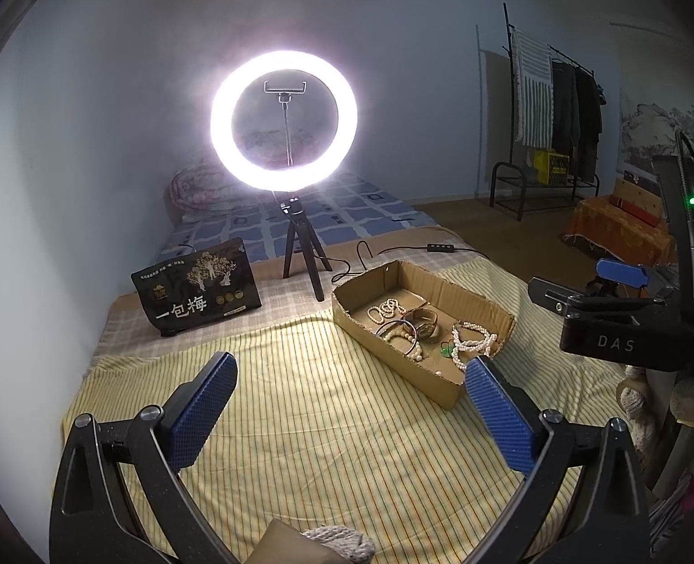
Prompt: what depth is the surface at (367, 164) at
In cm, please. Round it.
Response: 179 centimetres

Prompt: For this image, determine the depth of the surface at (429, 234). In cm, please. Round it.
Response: 78 centimetres

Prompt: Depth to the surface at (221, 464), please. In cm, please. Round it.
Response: 27 centimetres

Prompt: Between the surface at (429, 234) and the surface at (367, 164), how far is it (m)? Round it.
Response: 1.22 metres

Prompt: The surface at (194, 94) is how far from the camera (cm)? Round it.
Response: 115 centimetres

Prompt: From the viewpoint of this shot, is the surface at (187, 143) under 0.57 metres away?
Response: No

